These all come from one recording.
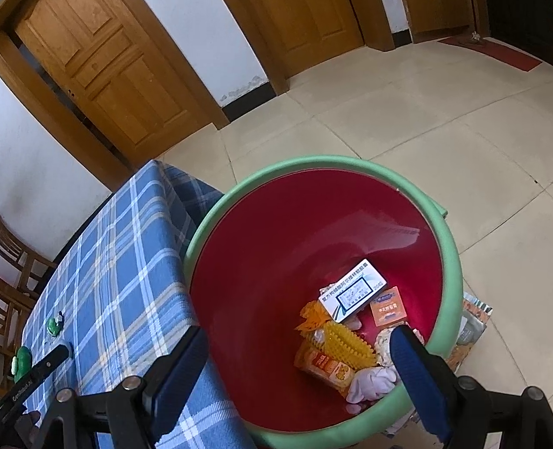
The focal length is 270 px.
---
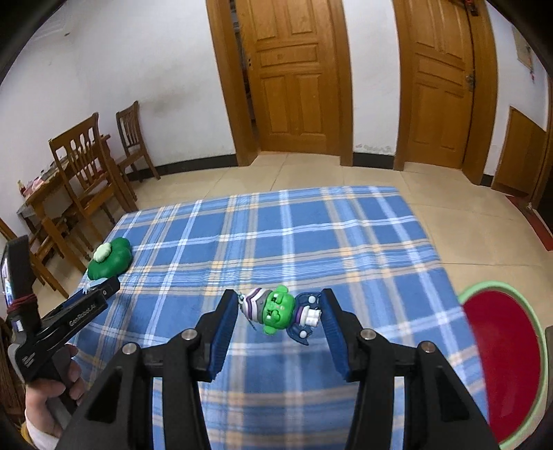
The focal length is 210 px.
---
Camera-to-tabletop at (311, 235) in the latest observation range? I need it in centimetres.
Roughly 26.5 cm
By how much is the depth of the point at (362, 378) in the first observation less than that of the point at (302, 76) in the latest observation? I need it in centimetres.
105.9 cm
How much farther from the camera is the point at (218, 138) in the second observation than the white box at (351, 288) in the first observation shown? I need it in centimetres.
131.5 cm
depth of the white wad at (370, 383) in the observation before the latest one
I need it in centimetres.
Roughly 27.7 cm
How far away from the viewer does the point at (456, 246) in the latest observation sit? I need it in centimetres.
Roughly 85.7 cm
